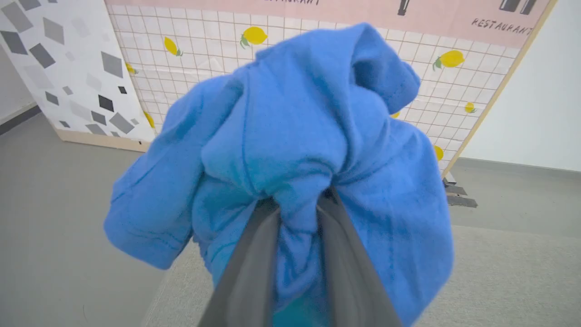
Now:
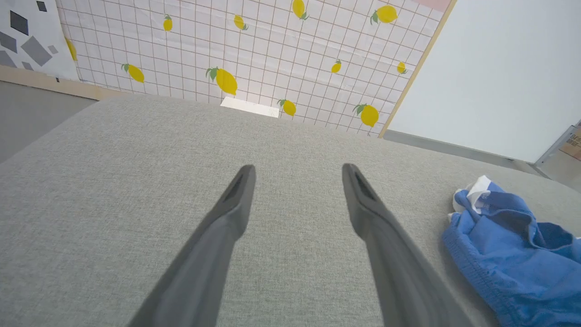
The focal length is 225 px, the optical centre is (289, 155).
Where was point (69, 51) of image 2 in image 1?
[148, 121]
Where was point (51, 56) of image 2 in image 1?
[133, 126]
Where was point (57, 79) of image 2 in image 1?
[139, 142]
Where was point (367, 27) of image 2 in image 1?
[430, 73]
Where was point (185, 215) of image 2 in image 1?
out of view
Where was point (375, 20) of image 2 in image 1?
[438, 66]
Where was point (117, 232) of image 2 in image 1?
out of view
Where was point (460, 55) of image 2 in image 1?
[538, 76]
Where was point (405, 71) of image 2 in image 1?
[474, 110]
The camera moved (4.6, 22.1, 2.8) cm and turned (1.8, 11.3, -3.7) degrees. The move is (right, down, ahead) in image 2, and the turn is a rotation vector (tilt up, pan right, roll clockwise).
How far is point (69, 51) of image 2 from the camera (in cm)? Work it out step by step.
Match in image 1: (148, 121)
Lens distortion: too large to triangulate
Estimated depth ≈ 78.2 cm
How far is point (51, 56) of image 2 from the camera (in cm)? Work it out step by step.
Match in image 1: (133, 126)
Lens distortion: too large to triangulate
Estimated depth ≈ 78.9 cm
